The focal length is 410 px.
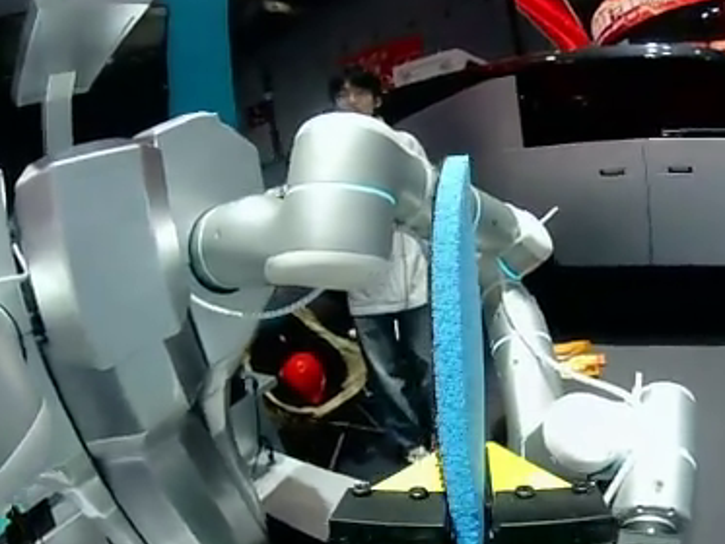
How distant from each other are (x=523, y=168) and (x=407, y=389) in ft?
5.516

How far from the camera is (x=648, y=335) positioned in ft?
6.613

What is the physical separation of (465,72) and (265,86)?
5578mm

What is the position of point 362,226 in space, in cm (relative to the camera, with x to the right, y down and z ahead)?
(-0.1, -4.5, 40.9)

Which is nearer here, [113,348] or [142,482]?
[113,348]

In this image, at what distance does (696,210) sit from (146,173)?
2570mm

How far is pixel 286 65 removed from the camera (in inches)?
271.04

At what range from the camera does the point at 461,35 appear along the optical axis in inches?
210.52

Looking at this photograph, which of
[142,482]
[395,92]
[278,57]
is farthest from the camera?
[278,57]

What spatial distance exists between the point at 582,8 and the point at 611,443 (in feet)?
22.510

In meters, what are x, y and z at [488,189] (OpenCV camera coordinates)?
(0.822, -0.560, 2.616)

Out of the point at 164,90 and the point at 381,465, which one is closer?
the point at 381,465

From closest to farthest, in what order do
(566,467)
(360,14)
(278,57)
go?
(566,467) < (360,14) < (278,57)

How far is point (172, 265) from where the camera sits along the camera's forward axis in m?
0.475

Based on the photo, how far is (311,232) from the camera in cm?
41.2

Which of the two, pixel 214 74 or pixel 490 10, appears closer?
pixel 214 74

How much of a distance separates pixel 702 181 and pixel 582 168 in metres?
0.759

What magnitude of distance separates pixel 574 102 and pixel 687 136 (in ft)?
2.426

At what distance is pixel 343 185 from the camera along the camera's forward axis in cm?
40.6

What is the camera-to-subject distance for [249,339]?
2.113ft

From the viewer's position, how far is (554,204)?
2.365m

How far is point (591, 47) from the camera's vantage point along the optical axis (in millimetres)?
2001

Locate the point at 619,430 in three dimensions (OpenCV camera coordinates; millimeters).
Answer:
(285, 182, 377)
